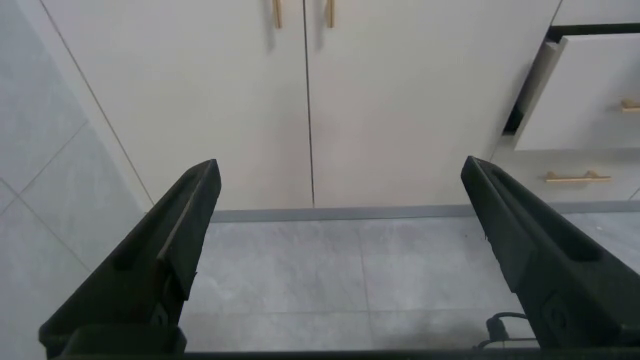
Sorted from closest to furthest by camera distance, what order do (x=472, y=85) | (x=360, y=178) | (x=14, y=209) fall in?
(x=14, y=209)
(x=472, y=85)
(x=360, y=178)

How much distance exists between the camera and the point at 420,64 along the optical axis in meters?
0.604

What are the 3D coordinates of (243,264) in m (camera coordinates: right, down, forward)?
(-0.215, 0.228, 0.906)

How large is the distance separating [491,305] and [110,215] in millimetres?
934

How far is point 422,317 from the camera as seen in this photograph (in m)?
0.793

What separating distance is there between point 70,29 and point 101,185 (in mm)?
311

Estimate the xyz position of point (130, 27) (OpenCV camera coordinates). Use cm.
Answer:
(-31.8, -25.9, 53.8)

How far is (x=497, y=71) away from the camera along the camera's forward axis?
24.35 inches

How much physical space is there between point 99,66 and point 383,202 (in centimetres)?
70.0

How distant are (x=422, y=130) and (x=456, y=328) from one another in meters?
0.479

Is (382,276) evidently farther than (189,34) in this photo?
Yes

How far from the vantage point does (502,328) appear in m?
0.718

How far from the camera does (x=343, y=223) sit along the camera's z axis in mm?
993

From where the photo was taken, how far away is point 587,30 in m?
0.570

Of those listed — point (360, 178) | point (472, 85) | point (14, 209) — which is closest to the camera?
point (14, 209)

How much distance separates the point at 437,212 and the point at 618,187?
1.569ft

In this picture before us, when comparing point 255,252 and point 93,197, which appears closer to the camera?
point 93,197

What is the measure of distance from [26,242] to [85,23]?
14.57 inches

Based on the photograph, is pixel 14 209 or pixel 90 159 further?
pixel 90 159

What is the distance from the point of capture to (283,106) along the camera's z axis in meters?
0.657

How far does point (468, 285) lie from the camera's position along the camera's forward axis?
2.776ft

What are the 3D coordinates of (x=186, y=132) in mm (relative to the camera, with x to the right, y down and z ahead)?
(-286, -107, 694)

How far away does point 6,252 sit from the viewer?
0.483 meters
